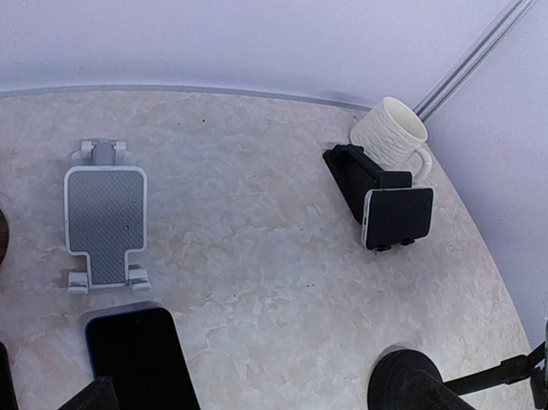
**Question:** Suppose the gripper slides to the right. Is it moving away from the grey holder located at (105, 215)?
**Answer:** yes

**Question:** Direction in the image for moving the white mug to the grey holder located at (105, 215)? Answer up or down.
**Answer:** down

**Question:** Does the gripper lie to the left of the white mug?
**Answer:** yes

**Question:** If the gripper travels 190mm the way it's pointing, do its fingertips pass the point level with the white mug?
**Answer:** no

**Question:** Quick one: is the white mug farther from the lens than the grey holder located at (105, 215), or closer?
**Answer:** farther

